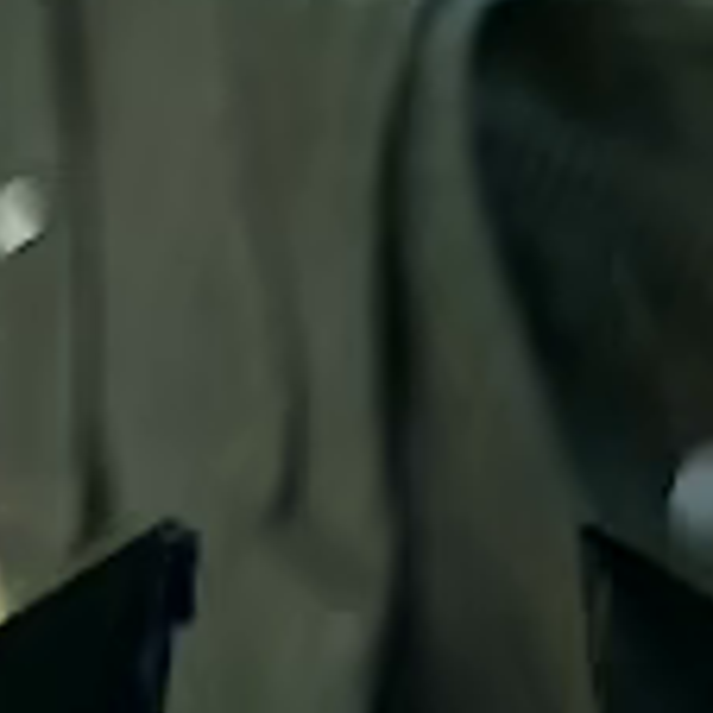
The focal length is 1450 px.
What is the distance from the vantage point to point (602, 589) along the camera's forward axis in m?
0.153

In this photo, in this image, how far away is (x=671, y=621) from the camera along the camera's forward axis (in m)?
0.138

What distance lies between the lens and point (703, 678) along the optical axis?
0.417 feet

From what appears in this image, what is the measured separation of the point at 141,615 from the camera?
14.1 cm

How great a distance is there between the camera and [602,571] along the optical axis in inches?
6.07
